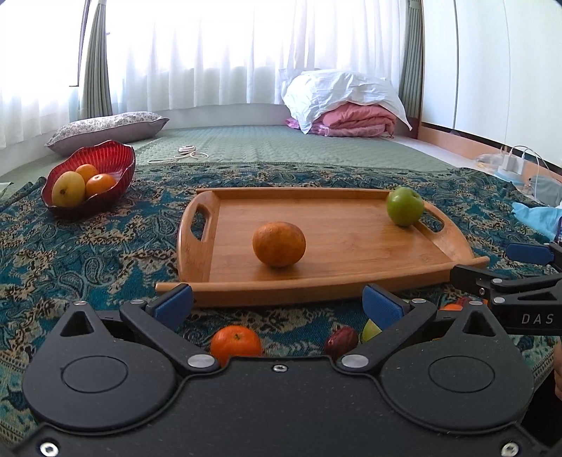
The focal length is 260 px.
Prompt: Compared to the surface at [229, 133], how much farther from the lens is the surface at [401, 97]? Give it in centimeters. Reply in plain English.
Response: 32.8 cm farther.

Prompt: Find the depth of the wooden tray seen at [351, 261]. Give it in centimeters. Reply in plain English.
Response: Around 28.5 cm.

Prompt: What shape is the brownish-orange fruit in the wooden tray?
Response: It's roughly round, like a ball.

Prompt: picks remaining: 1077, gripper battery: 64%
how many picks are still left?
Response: There are 1077 picks remaining.

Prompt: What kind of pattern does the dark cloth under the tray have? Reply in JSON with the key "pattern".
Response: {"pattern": "ornate floral or paisley"}

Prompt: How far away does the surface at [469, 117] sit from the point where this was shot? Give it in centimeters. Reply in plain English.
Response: 109.1 cm from the camera.

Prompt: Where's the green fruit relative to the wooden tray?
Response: The green fruit is on the tray, at its back right corner near the handle.

